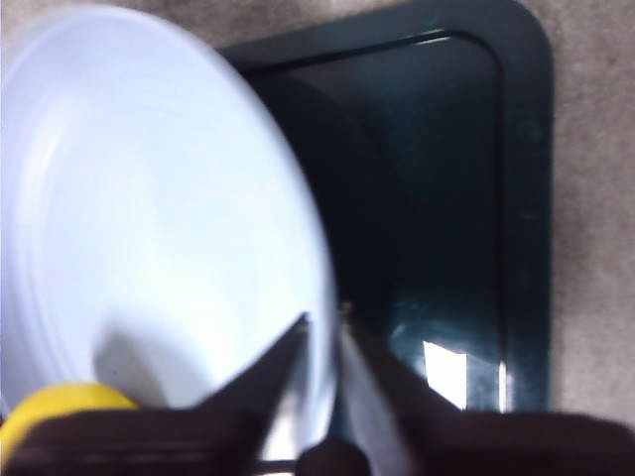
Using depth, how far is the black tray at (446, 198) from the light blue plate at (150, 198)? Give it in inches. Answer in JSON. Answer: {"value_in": 4.7}
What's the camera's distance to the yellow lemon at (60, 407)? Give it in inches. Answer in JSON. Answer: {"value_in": 6.2}
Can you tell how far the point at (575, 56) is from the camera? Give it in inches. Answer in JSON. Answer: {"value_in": 4.8}
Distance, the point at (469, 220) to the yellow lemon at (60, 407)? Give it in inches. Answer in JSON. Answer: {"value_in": 6.0}
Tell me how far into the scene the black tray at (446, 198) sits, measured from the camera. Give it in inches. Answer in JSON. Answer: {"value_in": 5.4}
